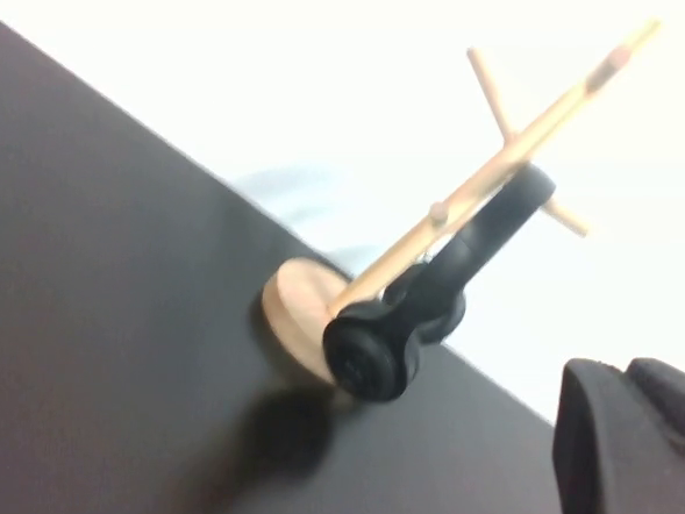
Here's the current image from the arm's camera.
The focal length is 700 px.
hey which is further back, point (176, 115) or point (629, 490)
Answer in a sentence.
The farther one is point (176, 115).

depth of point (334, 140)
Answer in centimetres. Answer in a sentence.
It's about 59.0 centimetres away.

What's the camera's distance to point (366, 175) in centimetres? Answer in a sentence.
Point (366, 175) sits about 60.2 centimetres away.

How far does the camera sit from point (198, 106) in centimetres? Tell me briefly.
Approximately 58.2 centimetres.

